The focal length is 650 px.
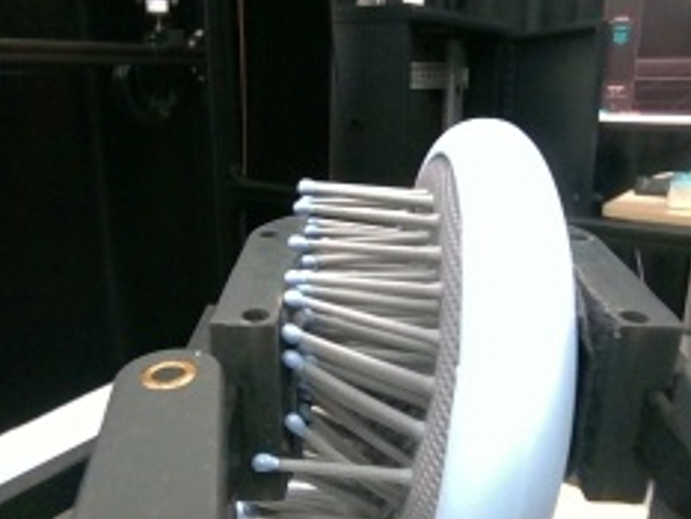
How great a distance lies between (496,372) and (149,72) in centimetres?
153.3

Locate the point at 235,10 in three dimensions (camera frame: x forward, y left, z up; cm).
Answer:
(151.0, 25.5, 58.4)

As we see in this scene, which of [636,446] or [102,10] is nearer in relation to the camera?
[636,446]

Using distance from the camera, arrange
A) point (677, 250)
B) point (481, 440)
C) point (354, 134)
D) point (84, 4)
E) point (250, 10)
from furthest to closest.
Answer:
point (354, 134) > point (250, 10) > point (84, 4) > point (677, 250) > point (481, 440)

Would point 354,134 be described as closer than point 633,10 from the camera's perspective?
No

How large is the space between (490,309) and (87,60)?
4.534ft

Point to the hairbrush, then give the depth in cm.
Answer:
(481, 389), 7.5 cm

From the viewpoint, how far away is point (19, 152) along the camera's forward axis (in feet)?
4.214

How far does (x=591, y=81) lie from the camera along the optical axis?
149.0 centimetres

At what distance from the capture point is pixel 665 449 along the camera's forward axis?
7.4 centimetres

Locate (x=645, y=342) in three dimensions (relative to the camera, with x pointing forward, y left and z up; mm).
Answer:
(77, -36, -10)

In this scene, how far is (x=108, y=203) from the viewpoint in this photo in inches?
57.98

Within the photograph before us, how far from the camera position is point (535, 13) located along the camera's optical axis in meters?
1.962

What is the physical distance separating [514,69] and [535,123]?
0.761 feet

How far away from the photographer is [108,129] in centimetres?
143.8

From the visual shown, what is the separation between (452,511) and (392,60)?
1655mm

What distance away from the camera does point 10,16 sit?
48.47 inches

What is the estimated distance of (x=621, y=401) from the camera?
79 mm
